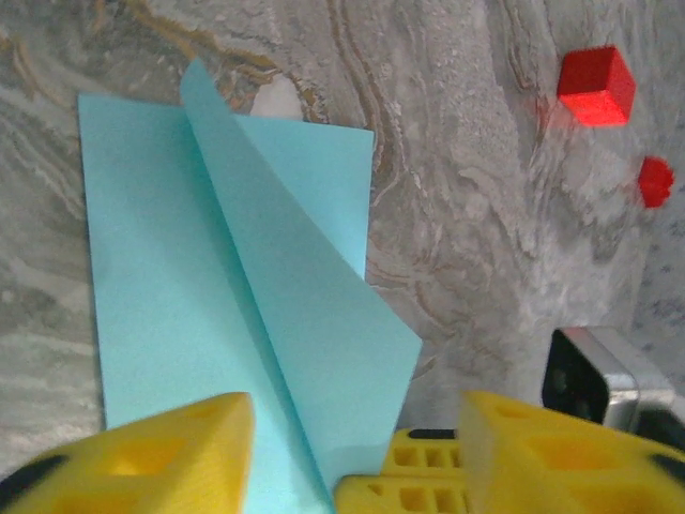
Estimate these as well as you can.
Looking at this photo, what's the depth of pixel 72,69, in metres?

0.096 metres

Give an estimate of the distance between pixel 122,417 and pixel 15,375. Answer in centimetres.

2.9 centimetres

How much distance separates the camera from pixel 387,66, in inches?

6.5 inches

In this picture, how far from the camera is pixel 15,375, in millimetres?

98 millimetres

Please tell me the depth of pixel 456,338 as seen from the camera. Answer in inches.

9.4 inches

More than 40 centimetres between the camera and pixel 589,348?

Nope

